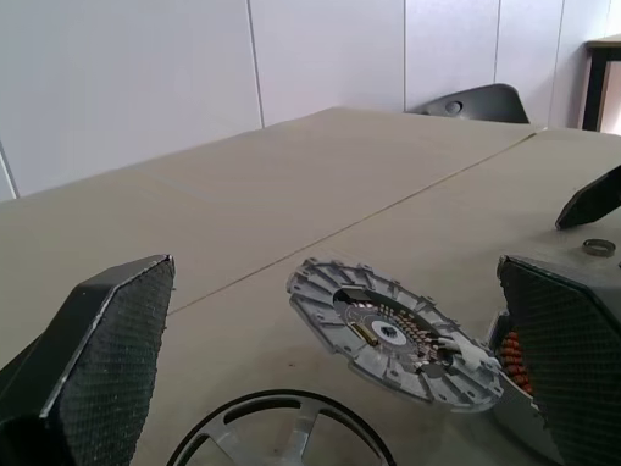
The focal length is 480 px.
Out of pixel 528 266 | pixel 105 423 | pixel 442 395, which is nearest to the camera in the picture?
pixel 105 423

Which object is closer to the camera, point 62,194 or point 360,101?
point 62,194

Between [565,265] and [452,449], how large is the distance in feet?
0.61

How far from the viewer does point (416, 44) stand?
1.02 metres

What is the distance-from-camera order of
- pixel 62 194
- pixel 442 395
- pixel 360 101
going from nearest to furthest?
pixel 442 395
pixel 62 194
pixel 360 101

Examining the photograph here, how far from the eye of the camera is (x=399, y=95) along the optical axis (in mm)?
1021

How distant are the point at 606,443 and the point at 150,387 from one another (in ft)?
0.25

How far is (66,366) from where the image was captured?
2.40 inches

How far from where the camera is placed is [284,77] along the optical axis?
81.1cm

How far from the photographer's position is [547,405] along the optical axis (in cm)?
8.6

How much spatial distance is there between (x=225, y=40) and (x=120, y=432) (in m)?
0.73

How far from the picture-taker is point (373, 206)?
1.481ft

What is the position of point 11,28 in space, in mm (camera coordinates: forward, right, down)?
(525, -342, -234)

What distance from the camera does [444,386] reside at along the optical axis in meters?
0.17

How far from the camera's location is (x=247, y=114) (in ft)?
2.55

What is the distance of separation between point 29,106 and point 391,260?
479 mm

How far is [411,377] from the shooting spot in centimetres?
16.8

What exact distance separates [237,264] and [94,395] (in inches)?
11.88

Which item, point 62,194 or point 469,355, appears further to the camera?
point 62,194

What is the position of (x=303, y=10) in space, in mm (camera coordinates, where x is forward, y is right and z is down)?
(802, -12, -379)

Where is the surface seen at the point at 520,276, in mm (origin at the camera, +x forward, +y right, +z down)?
(96, 42, 9)

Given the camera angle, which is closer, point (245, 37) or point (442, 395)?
point (442, 395)

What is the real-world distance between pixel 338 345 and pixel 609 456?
10.1cm
